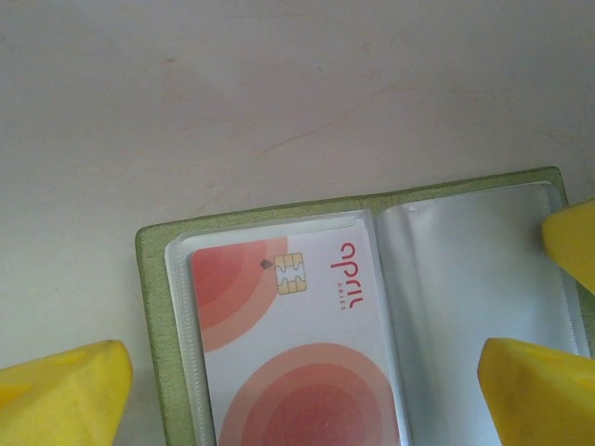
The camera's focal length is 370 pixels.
**Question:** Judging from the image, how far is the surface at (465, 319) from the surface at (558, 35)?
**Answer:** 12.6 cm

**Question:** Which is the more faraway one, the surface at (53, 416) or the surface at (410, 386)?
**Answer:** the surface at (410, 386)

**Question:** Which sits closer to the camera, the surface at (465, 319) or the surface at (157, 237), in this frame?
**Answer:** the surface at (157, 237)

